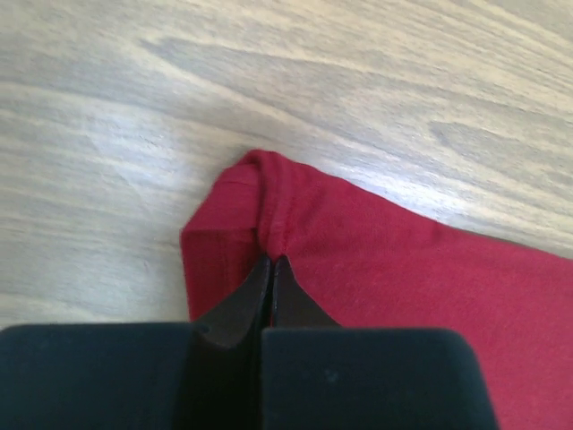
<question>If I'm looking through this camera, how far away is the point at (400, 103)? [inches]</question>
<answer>Looks like 6.0 inches.</answer>
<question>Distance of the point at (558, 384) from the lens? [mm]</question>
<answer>About 196 millimetres from the camera.</answer>
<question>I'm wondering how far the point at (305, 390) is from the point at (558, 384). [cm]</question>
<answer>My estimate is 23.7 centimetres.</answer>
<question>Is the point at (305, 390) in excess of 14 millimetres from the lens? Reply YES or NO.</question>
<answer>YES</answer>
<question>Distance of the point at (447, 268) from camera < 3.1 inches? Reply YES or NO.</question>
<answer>NO</answer>
